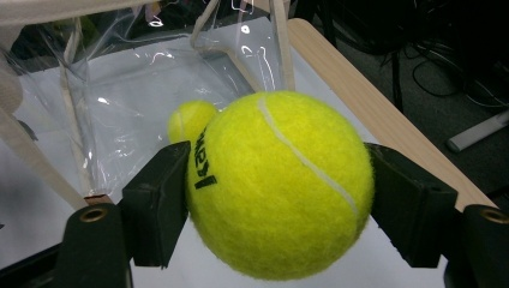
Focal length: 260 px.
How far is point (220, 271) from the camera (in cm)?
25.6
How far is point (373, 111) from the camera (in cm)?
41.9
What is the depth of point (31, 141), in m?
0.163
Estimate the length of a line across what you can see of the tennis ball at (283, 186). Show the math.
Physical size: about 5.8 cm
Edge pixels: (187, 186), (372, 186)
Size in the image = 372 - 187 = 185 px
